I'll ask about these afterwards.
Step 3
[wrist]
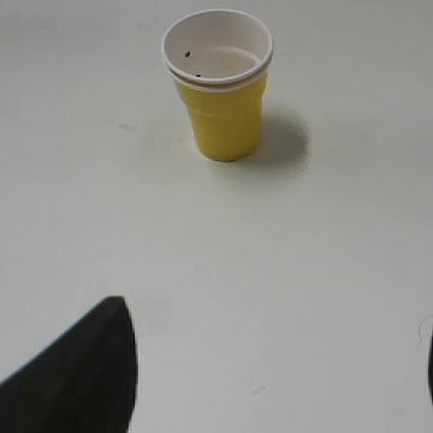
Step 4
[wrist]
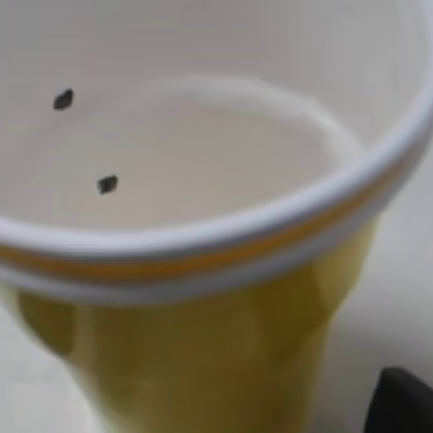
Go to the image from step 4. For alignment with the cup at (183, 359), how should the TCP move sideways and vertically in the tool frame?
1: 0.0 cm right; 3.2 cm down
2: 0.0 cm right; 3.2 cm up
2
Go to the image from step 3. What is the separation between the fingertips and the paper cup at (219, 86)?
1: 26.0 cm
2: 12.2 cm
1
